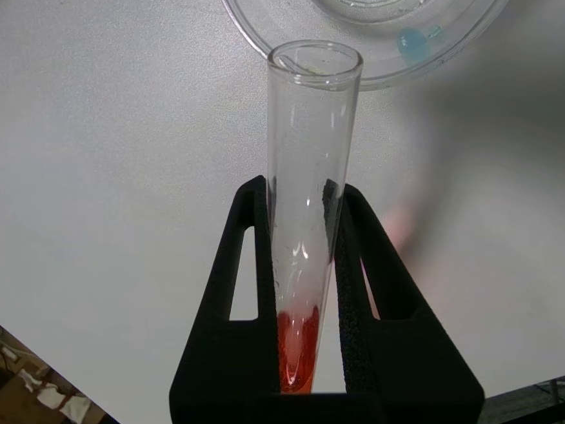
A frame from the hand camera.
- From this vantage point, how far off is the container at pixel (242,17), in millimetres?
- Maybe 172 millimetres.
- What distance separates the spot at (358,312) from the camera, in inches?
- It's about 3.4 inches away.
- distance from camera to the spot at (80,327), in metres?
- Roughly 0.330 metres.
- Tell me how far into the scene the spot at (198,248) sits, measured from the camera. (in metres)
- The camera is 0.245 metres from the spot at (198,248).
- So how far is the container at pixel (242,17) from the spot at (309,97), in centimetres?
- Straight line: 9.9 centimetres.
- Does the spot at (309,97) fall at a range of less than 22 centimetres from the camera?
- yes
